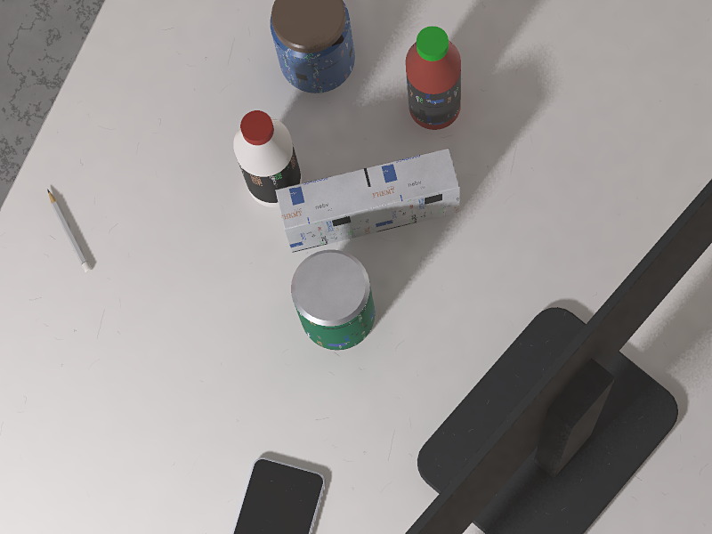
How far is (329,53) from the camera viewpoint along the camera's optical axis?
166.4 cm

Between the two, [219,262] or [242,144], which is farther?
[219,262]

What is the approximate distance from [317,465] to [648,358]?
340mm

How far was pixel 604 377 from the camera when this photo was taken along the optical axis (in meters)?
1.377

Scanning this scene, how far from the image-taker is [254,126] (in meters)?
1.576

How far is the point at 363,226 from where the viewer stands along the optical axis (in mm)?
1684

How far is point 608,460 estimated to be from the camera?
162.9 centimetres

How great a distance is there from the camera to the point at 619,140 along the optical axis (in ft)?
5.658

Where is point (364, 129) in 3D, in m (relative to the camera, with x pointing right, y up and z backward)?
(0.009, 0.141, -1.744)

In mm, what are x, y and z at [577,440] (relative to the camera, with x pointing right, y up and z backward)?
(197, -154, -1520)

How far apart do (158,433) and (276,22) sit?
0.418m

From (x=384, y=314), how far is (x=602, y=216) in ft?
0.789

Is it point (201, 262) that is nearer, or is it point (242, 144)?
point (242, 144)

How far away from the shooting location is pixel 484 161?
1.727m

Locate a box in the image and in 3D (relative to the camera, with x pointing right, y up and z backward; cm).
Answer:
(369,200), at (1.3, 6.4, -163.7)

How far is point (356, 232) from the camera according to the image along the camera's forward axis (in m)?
1.698

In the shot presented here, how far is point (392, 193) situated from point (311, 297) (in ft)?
0.444
